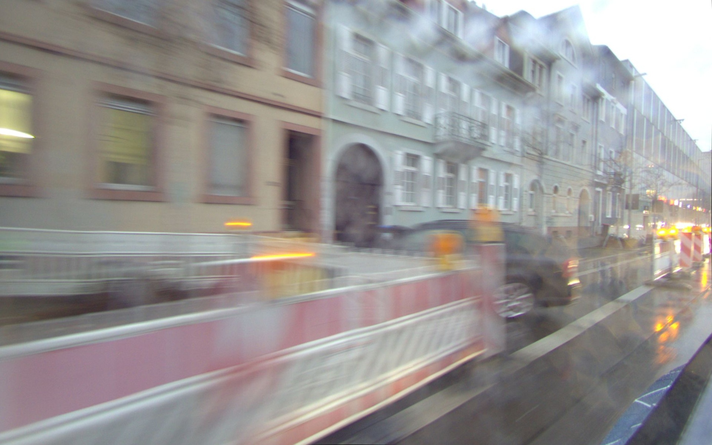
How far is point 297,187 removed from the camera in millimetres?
12046

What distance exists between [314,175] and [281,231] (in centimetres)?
210

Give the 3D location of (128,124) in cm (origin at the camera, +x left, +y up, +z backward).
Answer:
(770, 313, -1272)

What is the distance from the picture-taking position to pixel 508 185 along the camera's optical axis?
64.4ft

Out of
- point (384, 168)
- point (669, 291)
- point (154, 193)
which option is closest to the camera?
point (154, 193)

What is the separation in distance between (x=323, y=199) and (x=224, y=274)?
198 inches

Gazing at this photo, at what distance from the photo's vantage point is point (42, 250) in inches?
205

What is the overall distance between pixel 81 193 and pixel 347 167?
24.3 feet

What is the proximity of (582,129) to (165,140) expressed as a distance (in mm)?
28708

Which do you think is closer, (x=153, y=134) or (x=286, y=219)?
(x=153, y=134)

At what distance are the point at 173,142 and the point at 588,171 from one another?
98.0 feet

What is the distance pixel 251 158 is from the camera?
32.4 ft

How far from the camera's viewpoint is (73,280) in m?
5.37

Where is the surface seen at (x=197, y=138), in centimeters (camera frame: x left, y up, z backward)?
(373, 185, -891)

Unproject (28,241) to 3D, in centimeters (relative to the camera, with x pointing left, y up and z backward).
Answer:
(453, -32, -518)

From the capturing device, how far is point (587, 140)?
94.9ft

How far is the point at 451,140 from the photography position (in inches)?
582

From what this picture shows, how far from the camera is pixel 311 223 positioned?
38.1ft

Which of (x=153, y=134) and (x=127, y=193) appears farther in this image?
(x=153, y=134)

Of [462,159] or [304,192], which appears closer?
[304,192]

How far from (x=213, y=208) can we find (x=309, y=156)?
3.64m

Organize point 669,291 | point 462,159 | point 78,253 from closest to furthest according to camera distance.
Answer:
point 78,253 < point 669,291 < point 462,159

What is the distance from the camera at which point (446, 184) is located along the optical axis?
16326 mm
